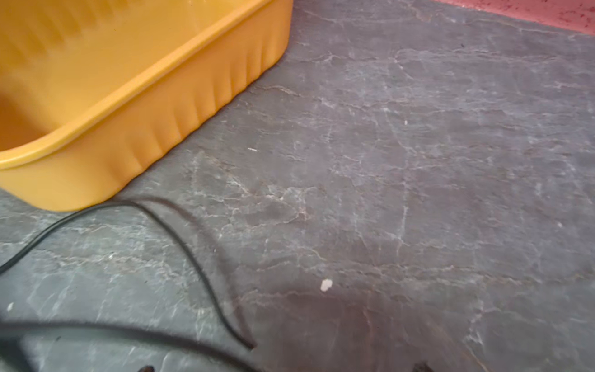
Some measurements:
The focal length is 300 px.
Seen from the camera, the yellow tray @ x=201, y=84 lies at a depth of 7.2 inches.
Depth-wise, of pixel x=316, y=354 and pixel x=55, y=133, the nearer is pixel x=55, y=133.
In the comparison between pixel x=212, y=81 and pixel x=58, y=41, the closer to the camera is pixel x=212, y=81.
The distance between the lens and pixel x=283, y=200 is 7.6 inches.
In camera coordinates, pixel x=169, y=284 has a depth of 6.4 inches.
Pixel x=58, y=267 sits 6.4 inches from the camera.
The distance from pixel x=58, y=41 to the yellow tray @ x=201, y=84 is 5.9 inches.
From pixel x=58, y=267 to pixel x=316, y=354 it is 5.9 inches.
